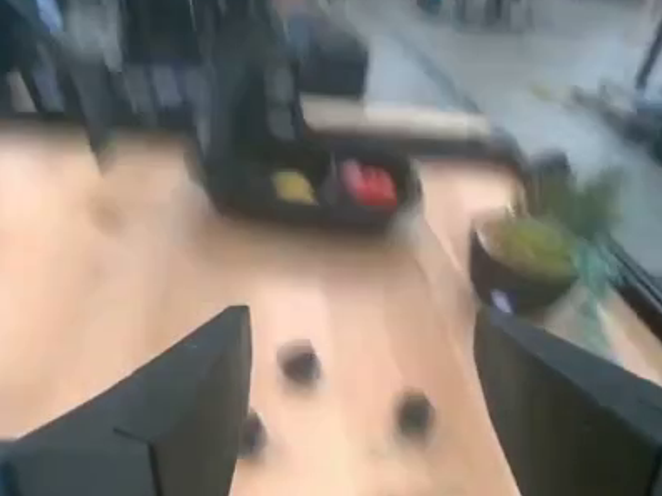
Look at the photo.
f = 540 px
- Along the gripper's own up/down axis, how far is the dark berries at column 302, row 361 from the gripper's pointing line?
A. down by 15.6 cm B. up by 15.6 cm
- A
- Is the dark berries at column 302, row 361 to your left, gripper-wise?
A. No B. Yes
- B
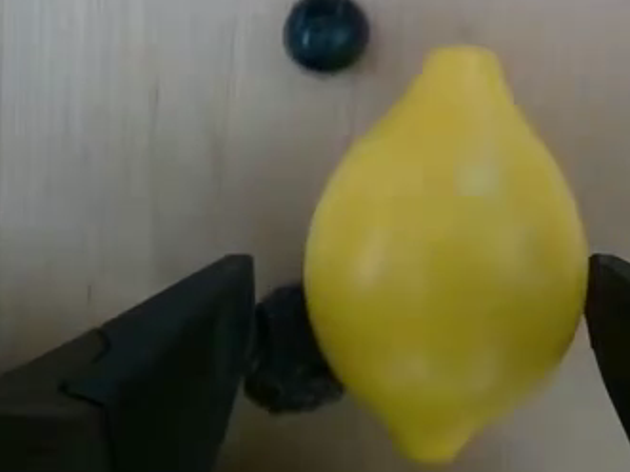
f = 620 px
- Along the gripper's own up/down axis, how far is the dark berry from the gripper's pointing line?
A. down by 4.3 cm B. up by 4.3 cm
- B
- Is the dark berry to your left, gripper-wise?
A. Yes B. No
- A
